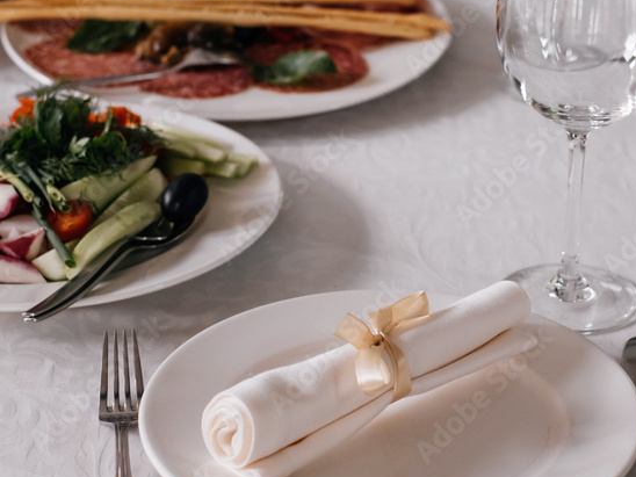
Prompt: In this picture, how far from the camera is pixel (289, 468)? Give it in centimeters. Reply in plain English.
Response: The camera sees pixel (289, 468) at a depth of 72.7 centimeters.

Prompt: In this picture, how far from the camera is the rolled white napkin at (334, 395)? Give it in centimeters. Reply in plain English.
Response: The camera sees the rolled white napkin at (334, 395) at a depth of 74.4 centimeters.

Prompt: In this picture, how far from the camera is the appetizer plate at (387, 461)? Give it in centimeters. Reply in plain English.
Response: The camera sees the appetizer plate at (387, 461) at a depth of 75.4 centimeters.

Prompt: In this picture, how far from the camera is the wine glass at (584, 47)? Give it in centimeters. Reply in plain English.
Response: The camera sees the wine glass at (584, 47) at a depth of 83.0 centimeters.

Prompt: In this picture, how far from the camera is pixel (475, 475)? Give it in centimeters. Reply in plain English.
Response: The camera sees pixel (475, 475) at a depth of 74.4 centimeters.

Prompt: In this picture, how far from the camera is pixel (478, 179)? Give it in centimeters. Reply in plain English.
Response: The camera sees pixel (478, 179) at a depth of 104.6 centimeters.

